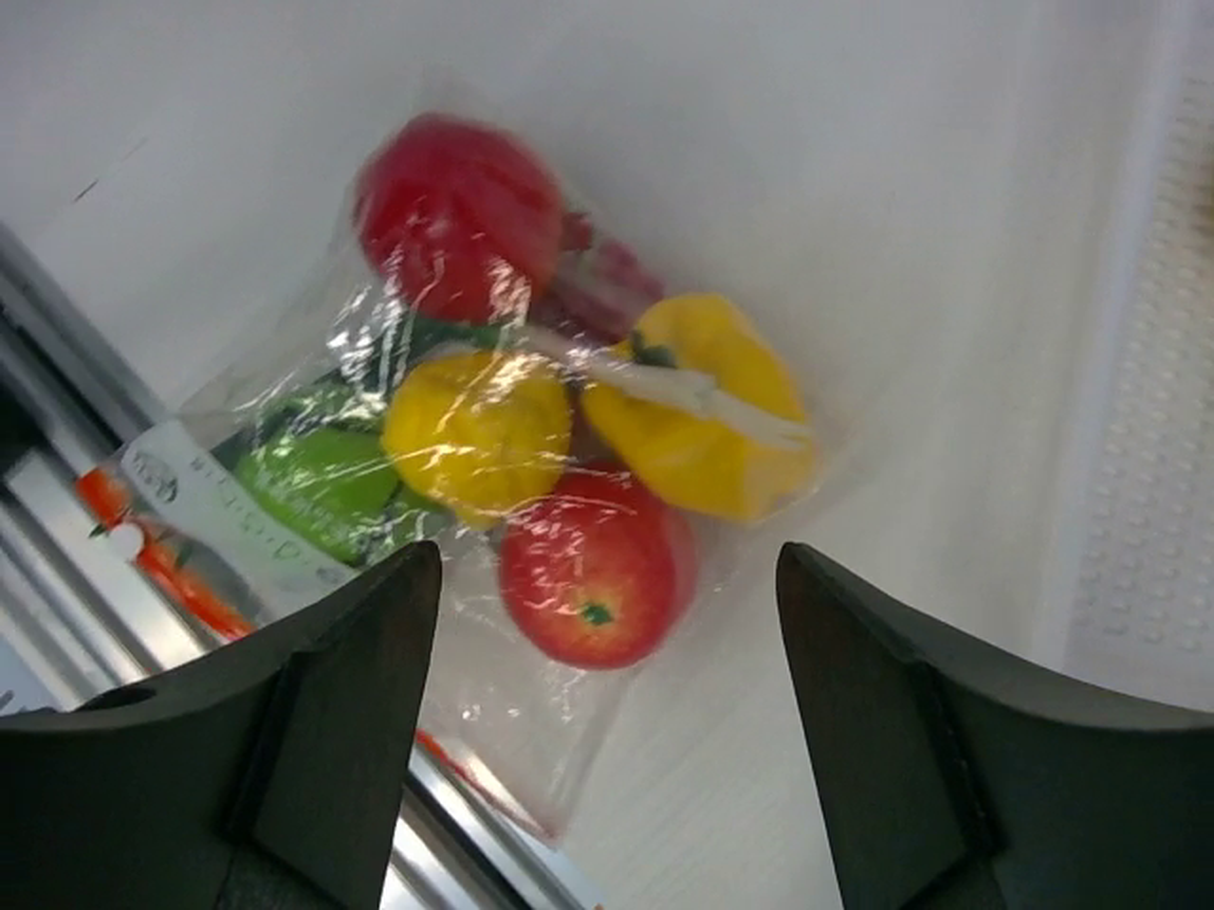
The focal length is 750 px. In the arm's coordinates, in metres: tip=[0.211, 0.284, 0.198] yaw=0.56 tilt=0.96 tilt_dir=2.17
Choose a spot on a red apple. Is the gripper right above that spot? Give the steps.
Red apple: at (592, 569)
Spot straight below the gripper: (633, 547)
Gap right in the image ~ -0.014 m
Gap up in the image ~ -0.008 m
Image right, in the arm's axes = (cos(yaw), sin(yaw)) = (cos(0.56), sin(0.56)) = (0.847, 0.531)
Image up, in the arm's axes = (-sin(yaw), cos(yaw)) = (-0.531, 0.847)
Move = gap right * image right + gap up * image up = -0.014 * (0.847, 0.531) + (-0.008) * (-0.531, 0.847) = (-0.008, -0.014) m
Target = tip + move = (0.211, 0.284) + (-0.008, -0.014) = (0.203, 0.270) m
Length of the move = sqrt((-0.008)**2 + (-0.014)**2) = 0.016 m
Lined up (within 0.02 m)? 0.016 < 0.02, so yes
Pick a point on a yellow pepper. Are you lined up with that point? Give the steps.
Yellow pepper: at (712, 427)
Spot straight below the gripper: (633, 547)
Gap right in the image ~ 0.028 m
Gap up in the image ~ 0.039 m
Image right, in the arm's axes = (cos(yaw), sin(yaw)) = (cos(0.56), sin(0.56)) = (0.847, 0.531)
Image up, in the arm's axes = (-sin(yaw), cos(yaw)) = (-0.531, 0.847)
Move = gap right * image right + gap up * image up = 0.028 * (0.847, 0.531) + 0.039 * (-0.531, 0.847) = (0.003, 0.048) m
Target = tip + move = (0.211, 0.284) + (0.003, 0.048) = (0.214, 0.332) m
Length of the move = sqrt(0.003**2 + 0.048**2) = 0.048 m
Lined up (within 0.02 m)? 0.048 >= 0.02, so no
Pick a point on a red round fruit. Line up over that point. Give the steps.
Red round fruit: at (465, 209)
Spot straight below the gripper: (633, 547)
Gap right in the image ~ -0.054 m
Gap up in the image ~ 0.115 m
Image right, in the arm's axes = (cos(yaw), sin(yaw)) = (cos(0.56), sin(0.56)) = (0.847, 0.531)
Image up, in the arm's axes = (-sin(yaw), cos(yaw)) = (-0.531, 0.847)
Move = gap right * image right + gap up * image up = -0.054 * (0.847, 0.531) + 0.115 * (-0.531, 0.847) = (-0.107, 0.069) m
Target = tip + move = (0.211, 0.284) + (-0.107, 0.069) = (0.104, 0.353) m
Length of the move = sqrt((-0.107)**2 + 0.069**2) = 0.127 m
Lined up before the move (within 0.02 m)? 0.127 >= 0.02, so no
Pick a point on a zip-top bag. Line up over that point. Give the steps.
Zip-top bag: at (541, 730)
Spot straight below the gripper: (633, 547)
Gap right in the image ~ -0.047 m
Gap up in the image ~ -0.084 m
Image right, in the arm's axes = (cos(yaw), sin(yaw)) = (cos(0.56), sin(0.56)) = (0.847, 0.531)
Image up, in the arm's axes = (-sin(yaw), cos(yaw)) = (-0.531, 0.847)
Move = gap right * image right + gap up * image up = -0.047 * (0.847, 0.531) + (-0.084) * (-0.531, 0.847) = (0.005, -0.096) m
Target = tip + move = (0.211, 0.284) + (0.005, -0.096) = (0.216, 0.188) m
Length of the move = sqrt(0.005**2 + (-0.096)**2) = 0.096 m
Lined up before the move (within 0.02 m)? 0.096 >= 0.02, so no
